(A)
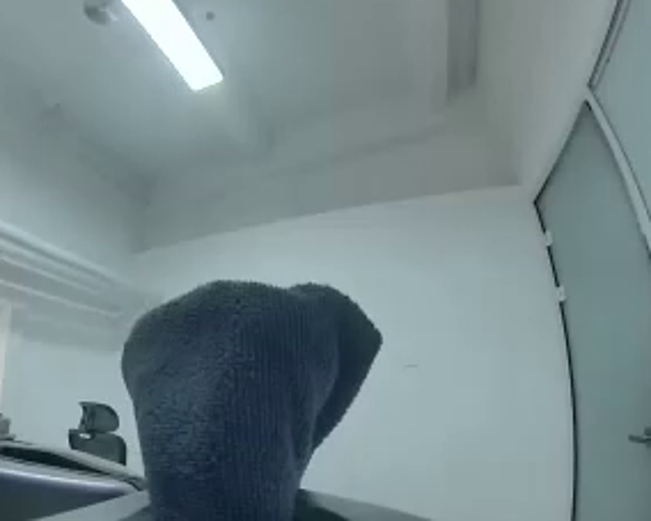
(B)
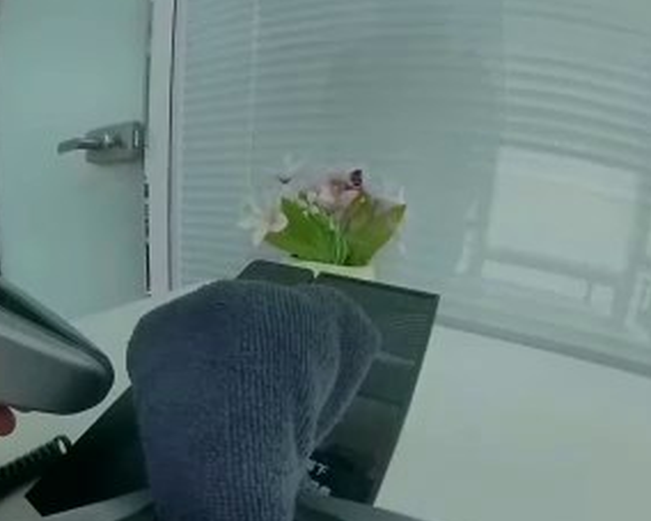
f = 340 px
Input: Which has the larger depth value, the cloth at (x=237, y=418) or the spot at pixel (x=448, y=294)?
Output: The spot at pixel (x=448, y=294).
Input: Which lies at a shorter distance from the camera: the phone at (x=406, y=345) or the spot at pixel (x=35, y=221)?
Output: The phone at (x=406, y=345).
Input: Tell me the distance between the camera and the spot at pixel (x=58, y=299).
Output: Roughly 0.80 m.
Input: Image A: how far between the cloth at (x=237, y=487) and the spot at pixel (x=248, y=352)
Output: Roughly 0.03 m.
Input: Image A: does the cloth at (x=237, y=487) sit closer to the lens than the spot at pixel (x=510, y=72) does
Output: Yes.
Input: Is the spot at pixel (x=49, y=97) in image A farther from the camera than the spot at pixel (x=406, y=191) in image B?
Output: Yes.
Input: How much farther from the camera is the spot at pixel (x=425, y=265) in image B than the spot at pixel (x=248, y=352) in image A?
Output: 0.42 m.
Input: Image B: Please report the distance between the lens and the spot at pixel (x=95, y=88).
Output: Roughly 0.64 m.
